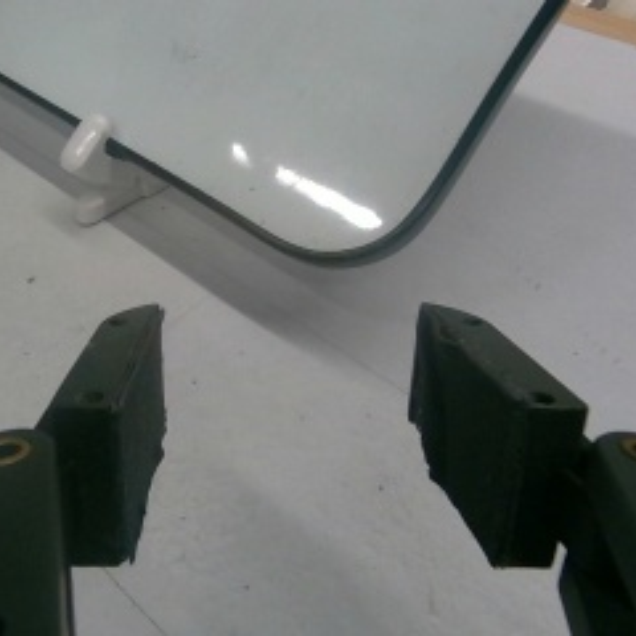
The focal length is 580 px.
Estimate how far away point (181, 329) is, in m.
0.185
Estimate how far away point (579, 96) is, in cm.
28.7
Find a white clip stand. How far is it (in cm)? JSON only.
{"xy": [120, 181], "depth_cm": 21.3}
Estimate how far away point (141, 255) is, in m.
0.208
